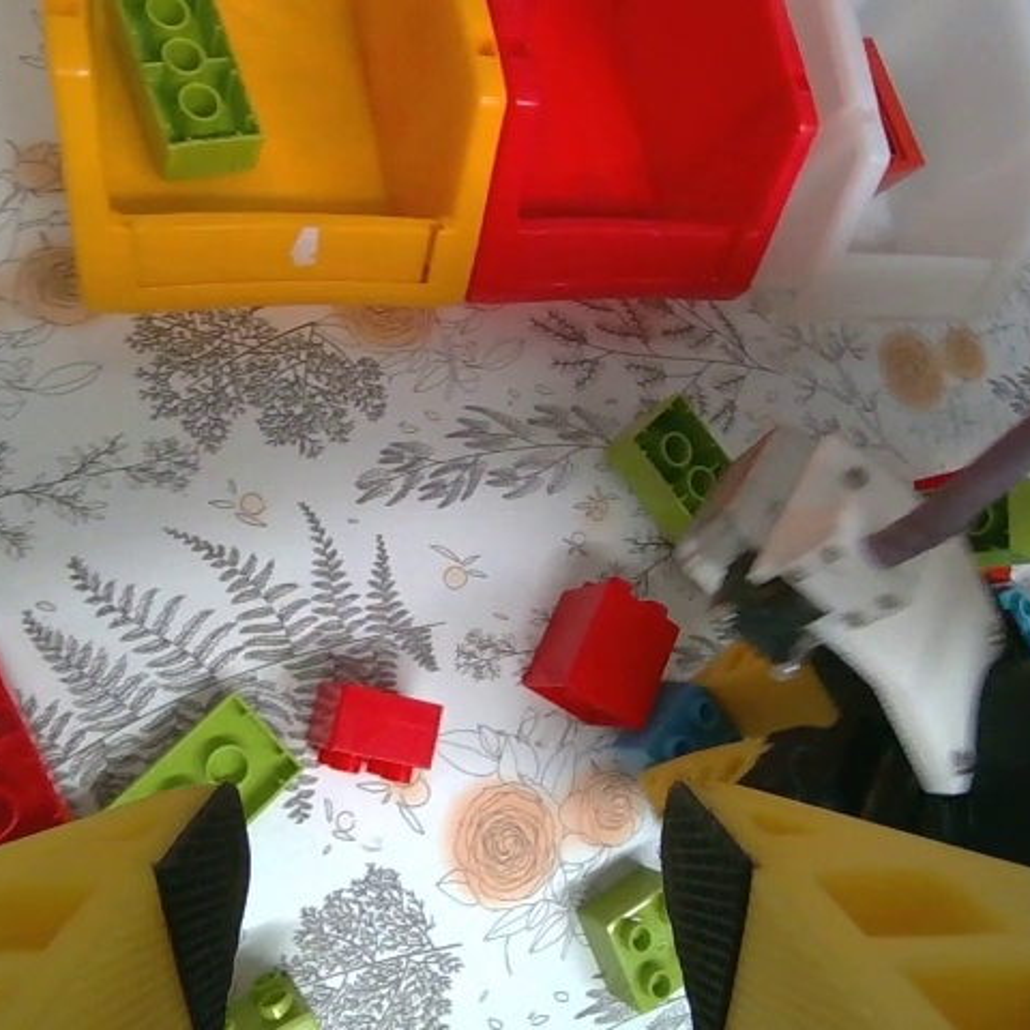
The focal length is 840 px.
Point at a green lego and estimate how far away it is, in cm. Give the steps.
Pixel: (185, 82)
Opposite edges: (140, 98), (239, 67)
Apparent size = sqrt((239 - 140)^2 + (98 - 67)^2) = 104 px
Actual size: about 3.4 cm
Distance = focal length * actual size / apparent size = 840 * 3.4 / 104 = 27.5 cm
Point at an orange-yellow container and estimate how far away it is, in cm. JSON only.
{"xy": [282, 247], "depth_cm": 24.8}
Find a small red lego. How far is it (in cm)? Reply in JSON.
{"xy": [378, 730], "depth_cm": 24.0}
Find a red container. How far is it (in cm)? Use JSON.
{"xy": [604, 258], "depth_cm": 29.1}
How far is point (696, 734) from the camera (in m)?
0.275
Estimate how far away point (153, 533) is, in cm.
25.8
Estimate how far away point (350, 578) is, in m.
0.278
